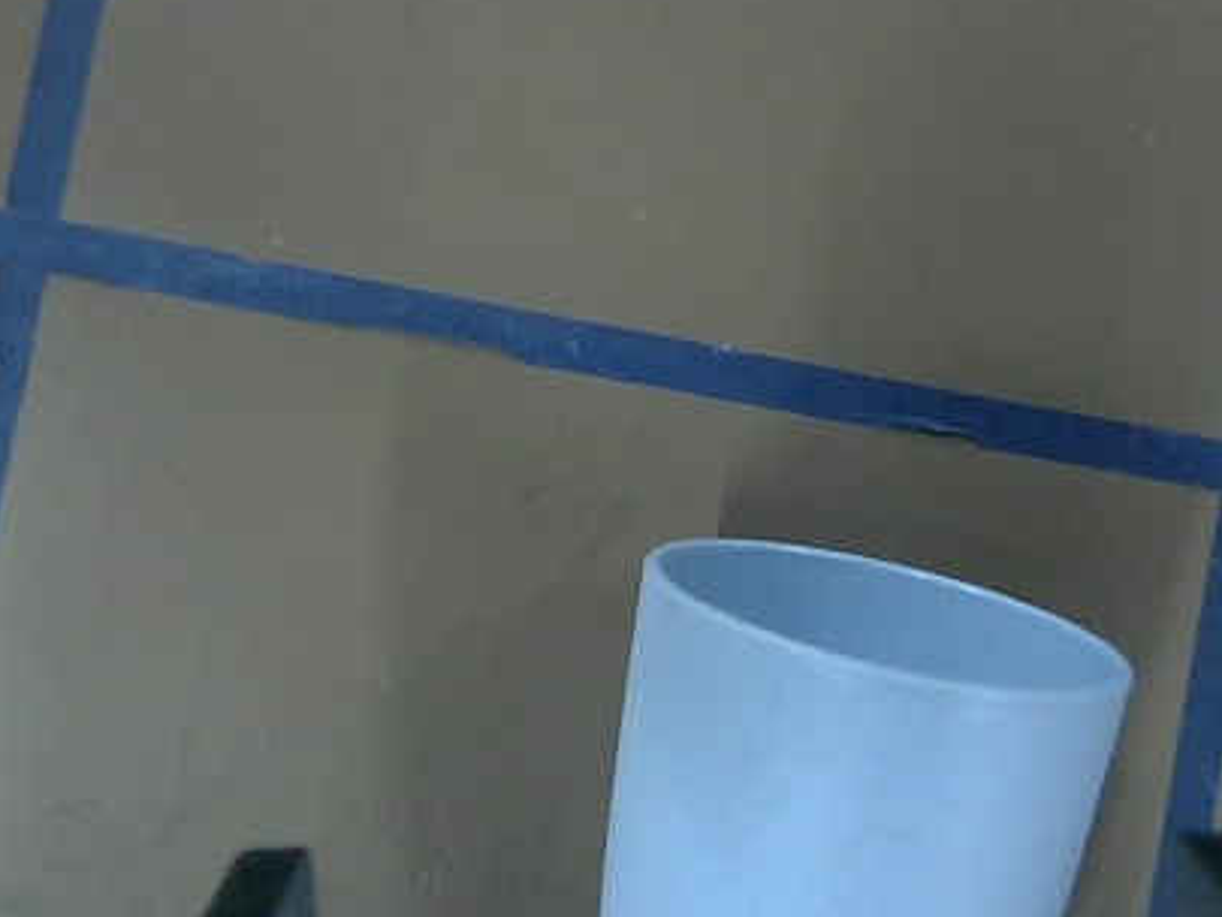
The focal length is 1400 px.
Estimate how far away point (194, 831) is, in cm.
25.5
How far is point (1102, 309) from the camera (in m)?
0.27
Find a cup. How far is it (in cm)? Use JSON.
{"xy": [867, 755], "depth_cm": 19.6}
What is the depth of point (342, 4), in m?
0.26
